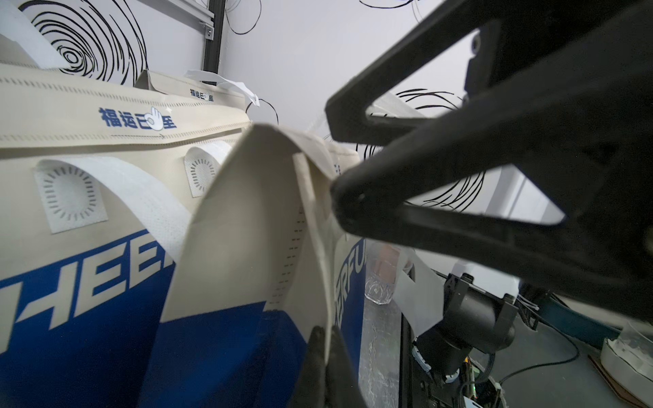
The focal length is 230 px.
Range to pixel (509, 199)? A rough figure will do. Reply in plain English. Pixel (509, 199) is at a depth of 28 cm.
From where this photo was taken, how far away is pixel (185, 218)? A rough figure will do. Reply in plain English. Measured from the camera, pixel (185, 218) is 13 cm away.
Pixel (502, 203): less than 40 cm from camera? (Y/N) Y
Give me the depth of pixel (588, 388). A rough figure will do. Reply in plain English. The estimated depth of pixel (588, 388) from the camera is 41 cm.
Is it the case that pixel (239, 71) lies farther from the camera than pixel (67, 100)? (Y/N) Y
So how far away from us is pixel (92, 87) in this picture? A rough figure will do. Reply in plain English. The scene depth at pixel (92, 87) is 13 cm.
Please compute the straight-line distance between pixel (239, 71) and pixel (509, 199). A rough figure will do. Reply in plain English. Pixel (239, 71) and pixel (509, 199) sit about 74 cm from each other.
